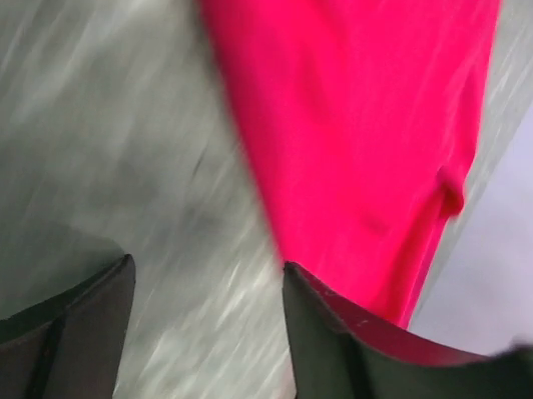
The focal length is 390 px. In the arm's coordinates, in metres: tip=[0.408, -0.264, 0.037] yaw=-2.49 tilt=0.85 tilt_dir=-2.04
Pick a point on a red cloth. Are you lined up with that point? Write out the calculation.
Red cloth: at (355, 76)
Spot straight below the gripper: (170, 244)
Gap right in the image: about 0.113 m
Gap up in the image: about 0.054 m
Image right, in the arm's axes = (cos(yaw), sin(yaw)) = (cos(-2.49), sin(-2.49)) = (-0.795, -0.606)
Image up, in the arm's axes = (-sin(yaw), cos(yaw)) = (0.606, -0.795)
Move = gap right * image right + gap up * image up = 0.113 * (-0.795, -0.606) + 0.054 * (0.606, -0.795) = (-0.057, -0.111) m
Target = tip + move = (0.408, -0.264) + (-0.057, -0.111) = (0.351, -0.375) m
Length of the move = sqrt((-0.057)^2 + (-0.111)^2) = 0.125 m
Lined up (within 0.02 m)? 0.125 >= 0.02, so no
